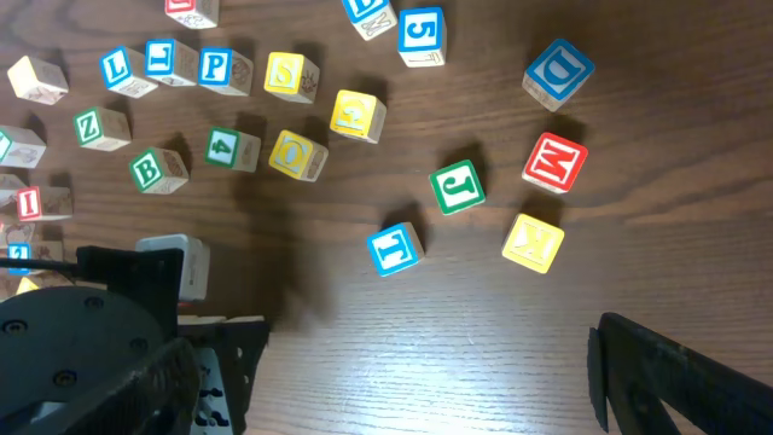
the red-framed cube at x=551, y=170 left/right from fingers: Right 105 mm.
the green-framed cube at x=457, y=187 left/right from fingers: Right 49 mm.
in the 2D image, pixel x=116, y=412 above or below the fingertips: Below.
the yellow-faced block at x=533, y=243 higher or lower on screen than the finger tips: Higher.
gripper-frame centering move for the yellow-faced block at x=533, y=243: Right 95 mm, down 49 mm.
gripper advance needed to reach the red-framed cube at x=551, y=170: 165 mm.
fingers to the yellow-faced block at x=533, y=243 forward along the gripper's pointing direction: 150 mm.
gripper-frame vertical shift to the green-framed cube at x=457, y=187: Down 21 mm.
